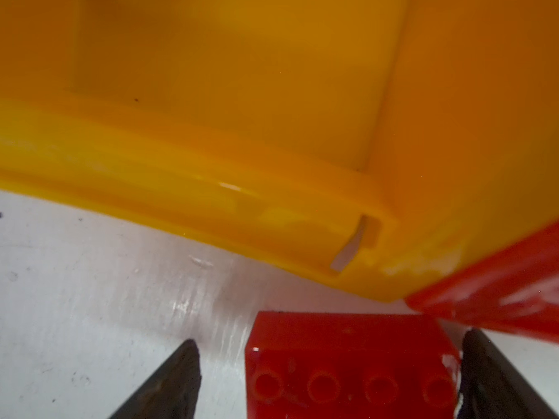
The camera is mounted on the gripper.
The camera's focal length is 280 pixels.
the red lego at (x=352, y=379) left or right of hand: right
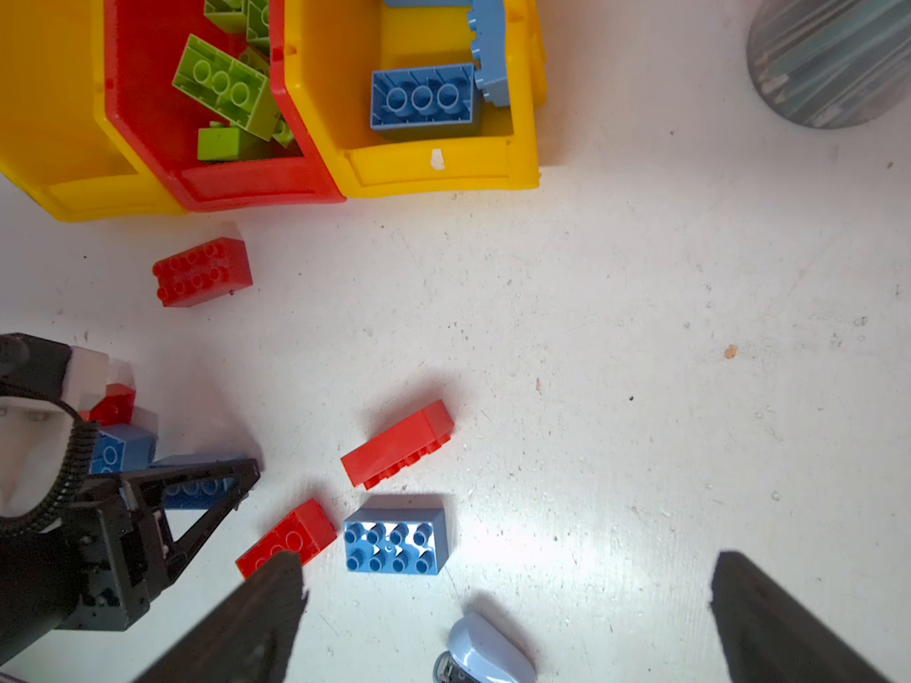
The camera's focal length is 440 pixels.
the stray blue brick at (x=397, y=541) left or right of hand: left
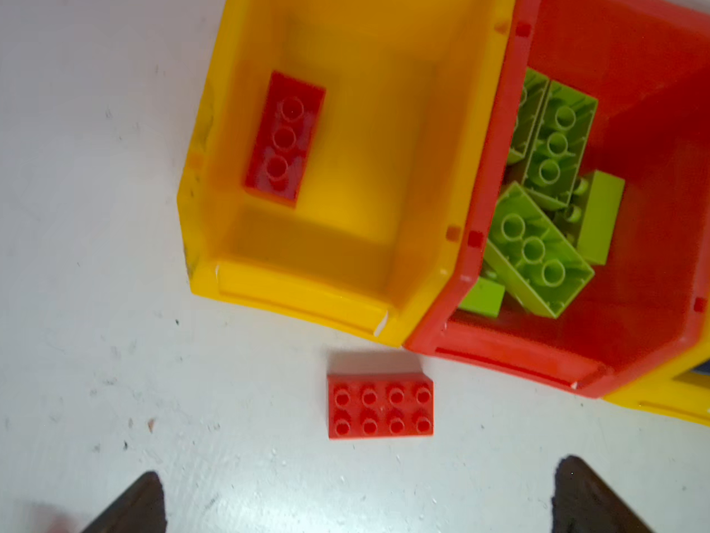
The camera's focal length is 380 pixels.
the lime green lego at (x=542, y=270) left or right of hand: right
